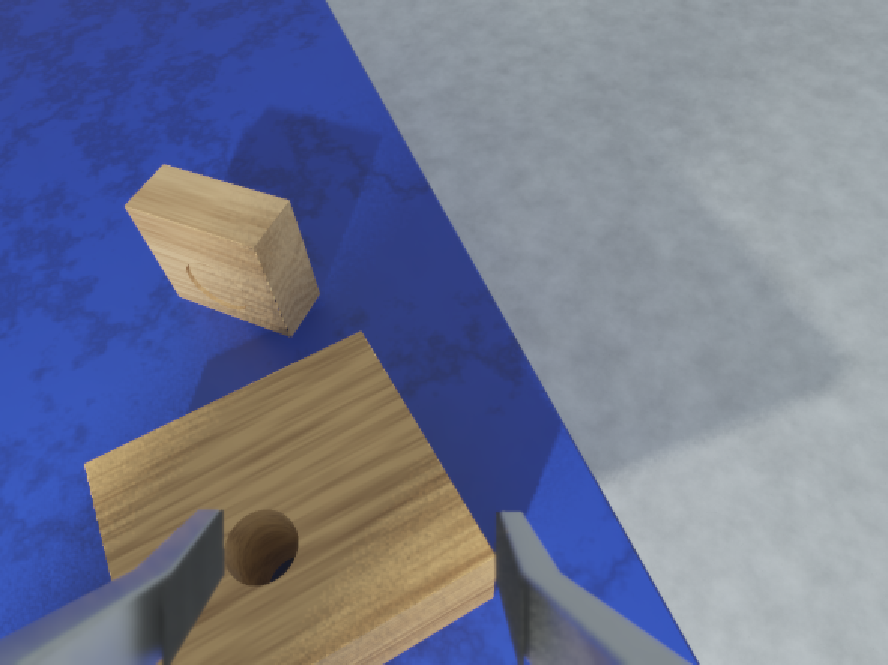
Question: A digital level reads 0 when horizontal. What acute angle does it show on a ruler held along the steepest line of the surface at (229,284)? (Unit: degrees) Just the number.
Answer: 87

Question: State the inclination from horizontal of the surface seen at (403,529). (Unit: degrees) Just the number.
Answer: 0

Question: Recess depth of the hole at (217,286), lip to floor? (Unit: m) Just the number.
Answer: 0.003

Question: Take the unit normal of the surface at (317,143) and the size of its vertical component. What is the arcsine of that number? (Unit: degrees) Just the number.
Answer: 90

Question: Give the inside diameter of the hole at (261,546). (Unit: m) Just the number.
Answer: 0.034

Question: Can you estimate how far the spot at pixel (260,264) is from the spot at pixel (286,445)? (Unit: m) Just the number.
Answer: 0.119

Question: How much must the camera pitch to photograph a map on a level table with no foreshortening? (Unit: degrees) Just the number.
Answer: 34

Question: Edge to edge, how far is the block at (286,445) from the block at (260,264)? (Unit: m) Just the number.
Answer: 0.073

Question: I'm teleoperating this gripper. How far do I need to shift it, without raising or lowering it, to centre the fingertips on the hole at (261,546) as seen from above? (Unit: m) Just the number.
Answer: 0.087

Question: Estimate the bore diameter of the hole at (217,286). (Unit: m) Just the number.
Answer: 0.047

